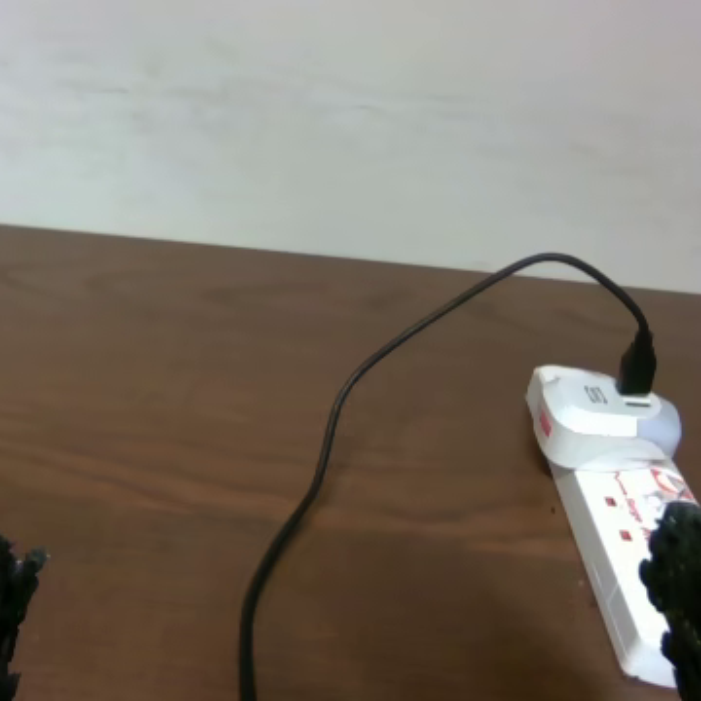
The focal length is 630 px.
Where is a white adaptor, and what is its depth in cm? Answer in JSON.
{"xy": [606, 435], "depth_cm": 32.1}
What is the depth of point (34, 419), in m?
0.38
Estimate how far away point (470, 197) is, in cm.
58.2
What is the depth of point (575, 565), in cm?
31.1
